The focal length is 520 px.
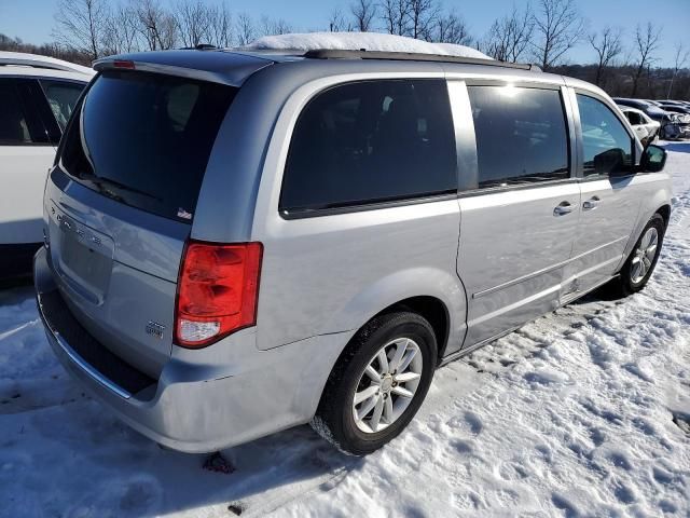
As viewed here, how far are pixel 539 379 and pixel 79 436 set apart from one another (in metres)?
2.65

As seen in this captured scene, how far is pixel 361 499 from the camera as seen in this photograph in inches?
90.7

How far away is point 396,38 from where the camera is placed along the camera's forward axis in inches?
147

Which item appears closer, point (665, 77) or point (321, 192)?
point (321, 192)

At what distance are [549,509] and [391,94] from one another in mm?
1977

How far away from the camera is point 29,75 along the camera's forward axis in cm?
414

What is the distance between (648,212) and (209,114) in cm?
394

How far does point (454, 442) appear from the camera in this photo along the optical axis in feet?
8.85

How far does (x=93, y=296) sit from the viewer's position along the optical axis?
7.29 ft

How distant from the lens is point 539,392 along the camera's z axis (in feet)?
10.4

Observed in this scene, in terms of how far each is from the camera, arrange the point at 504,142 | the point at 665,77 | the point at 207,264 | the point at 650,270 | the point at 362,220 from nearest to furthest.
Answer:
1. the point at 207,264
2. the point at 362,220
3. the point at 504,142
4. the point at 650,270
5. the point at 665,77

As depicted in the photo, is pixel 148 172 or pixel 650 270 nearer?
pixel 148 172

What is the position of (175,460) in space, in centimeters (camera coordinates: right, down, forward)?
(-81, 95, 248)

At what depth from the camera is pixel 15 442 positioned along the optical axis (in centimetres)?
253

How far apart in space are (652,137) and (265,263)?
18.1 metres

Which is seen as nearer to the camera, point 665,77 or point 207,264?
point 207,264

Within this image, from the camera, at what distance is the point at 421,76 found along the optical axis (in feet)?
8.09

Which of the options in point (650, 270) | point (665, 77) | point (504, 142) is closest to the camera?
point (504, 142)

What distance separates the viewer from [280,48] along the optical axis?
2.81 metres

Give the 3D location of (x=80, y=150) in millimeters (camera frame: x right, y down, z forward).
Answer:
(-1266, -518, 2504)

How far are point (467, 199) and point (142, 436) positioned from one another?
200 centimetres

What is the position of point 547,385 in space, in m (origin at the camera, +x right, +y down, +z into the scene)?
(1.25, 0.79, 3.24)

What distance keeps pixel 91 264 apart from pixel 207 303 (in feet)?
2.35
